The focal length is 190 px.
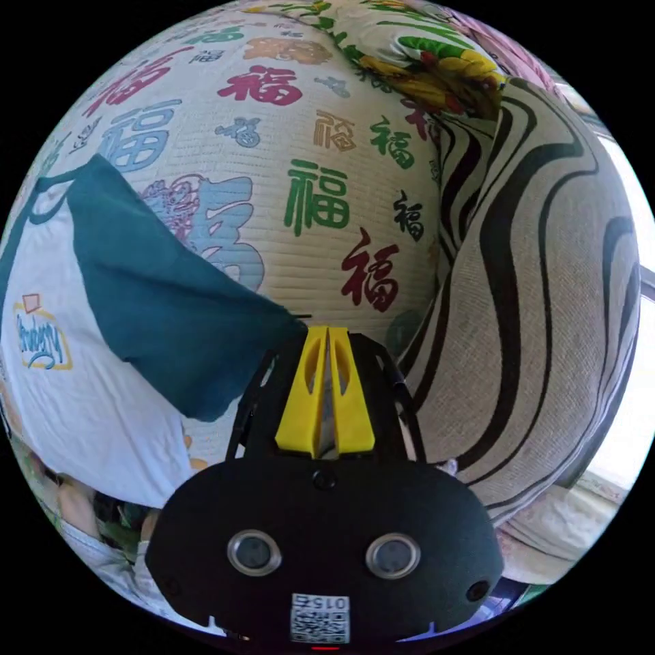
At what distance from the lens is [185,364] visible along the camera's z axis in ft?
0.60

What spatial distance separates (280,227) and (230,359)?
0.530 feet

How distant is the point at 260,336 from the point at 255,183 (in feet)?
0.58

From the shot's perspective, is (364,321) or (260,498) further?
(364,321)

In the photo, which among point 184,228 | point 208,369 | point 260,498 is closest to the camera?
point 260,498

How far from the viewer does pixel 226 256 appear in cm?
17.8

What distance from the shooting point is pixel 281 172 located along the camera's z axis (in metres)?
0.18

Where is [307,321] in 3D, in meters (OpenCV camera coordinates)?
(-0.026, -0.015, 0.237)

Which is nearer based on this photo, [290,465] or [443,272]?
[290,465]

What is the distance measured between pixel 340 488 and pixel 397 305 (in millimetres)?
284

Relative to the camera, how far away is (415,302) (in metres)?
0.31

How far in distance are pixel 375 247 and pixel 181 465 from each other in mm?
441

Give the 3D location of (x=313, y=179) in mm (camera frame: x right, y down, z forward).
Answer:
(-19, -188, 193)

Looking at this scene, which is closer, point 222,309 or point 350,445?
point 350,445

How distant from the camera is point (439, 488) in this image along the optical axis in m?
0.04

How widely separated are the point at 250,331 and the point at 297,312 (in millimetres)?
60

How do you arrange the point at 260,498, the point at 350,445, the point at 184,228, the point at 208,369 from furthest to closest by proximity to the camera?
the point at 208,369, the point at 184,228, the point at 350,445, the point at 260,498

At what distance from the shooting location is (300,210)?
0.20m

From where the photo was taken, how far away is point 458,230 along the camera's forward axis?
0.25 metres

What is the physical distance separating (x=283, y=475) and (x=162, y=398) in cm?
23.9

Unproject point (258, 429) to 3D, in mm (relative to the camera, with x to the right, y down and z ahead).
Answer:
(-25, 35, 62)

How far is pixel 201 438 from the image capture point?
0.687ft

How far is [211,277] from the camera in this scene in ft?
0.57
